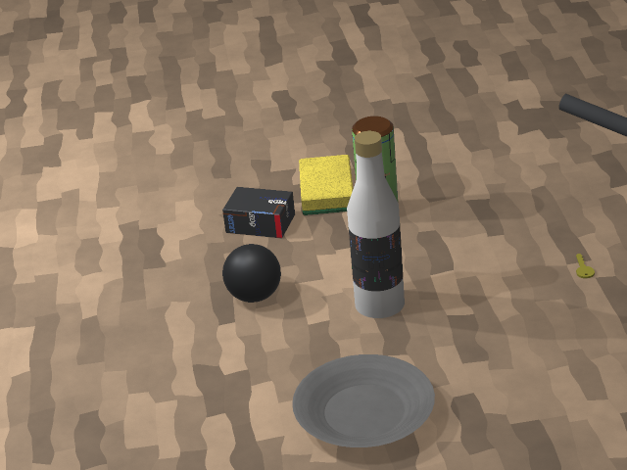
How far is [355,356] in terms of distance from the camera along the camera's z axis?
1.614 m

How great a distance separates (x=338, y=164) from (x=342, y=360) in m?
0.419

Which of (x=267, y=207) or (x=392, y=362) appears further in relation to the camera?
(x=267, y=207)

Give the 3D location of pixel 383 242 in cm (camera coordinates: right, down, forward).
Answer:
(8.0, 0.8, 164.4)

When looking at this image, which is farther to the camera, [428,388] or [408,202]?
[408,202]

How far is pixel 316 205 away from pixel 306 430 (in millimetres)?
450

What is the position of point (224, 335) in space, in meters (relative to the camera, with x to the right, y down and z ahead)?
(-0.105, 0.119, 1.701)

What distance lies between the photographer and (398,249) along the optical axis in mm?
1666

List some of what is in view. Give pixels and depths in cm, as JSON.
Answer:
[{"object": "plate", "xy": [363, 400], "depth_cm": 157.5}, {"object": "ball", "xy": [251, 273], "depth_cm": 170.5}]

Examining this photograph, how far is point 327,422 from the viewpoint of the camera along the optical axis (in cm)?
155.0

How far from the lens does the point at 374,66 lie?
224.4 cm

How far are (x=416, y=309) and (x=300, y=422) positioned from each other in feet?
0.831

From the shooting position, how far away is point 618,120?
1.786m

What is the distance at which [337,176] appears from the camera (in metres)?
1.929

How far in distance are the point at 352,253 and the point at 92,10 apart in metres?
1.029

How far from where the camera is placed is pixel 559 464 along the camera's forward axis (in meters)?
1.472

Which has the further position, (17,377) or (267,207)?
(267,207)

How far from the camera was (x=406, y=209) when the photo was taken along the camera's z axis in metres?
1.896
